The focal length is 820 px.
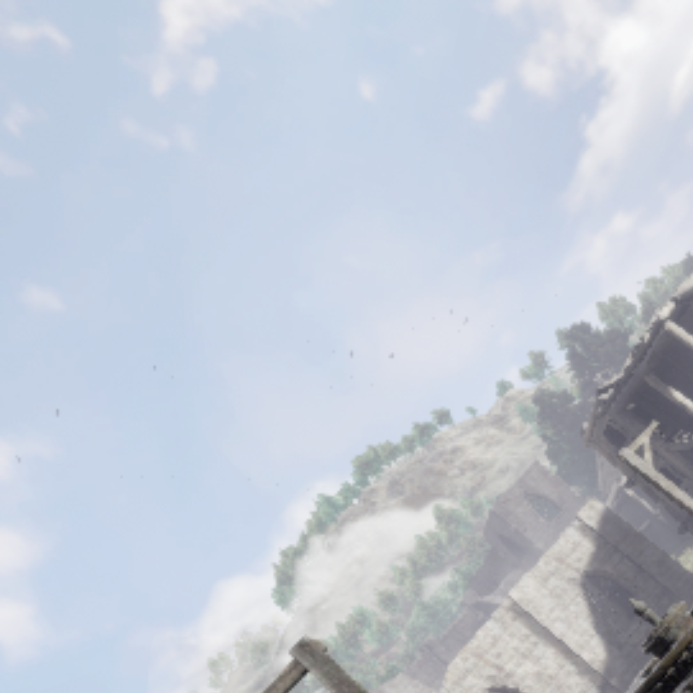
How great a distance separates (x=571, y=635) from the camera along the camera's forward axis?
32837mm

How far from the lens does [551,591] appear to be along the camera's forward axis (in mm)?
34296

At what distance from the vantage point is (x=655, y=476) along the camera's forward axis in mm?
20666

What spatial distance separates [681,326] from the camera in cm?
3119

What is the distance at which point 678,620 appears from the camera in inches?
534

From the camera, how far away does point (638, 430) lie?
3149 centimetres

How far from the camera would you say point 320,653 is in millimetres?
9491

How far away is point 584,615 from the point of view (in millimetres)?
33575

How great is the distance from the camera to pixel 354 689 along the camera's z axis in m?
9.21
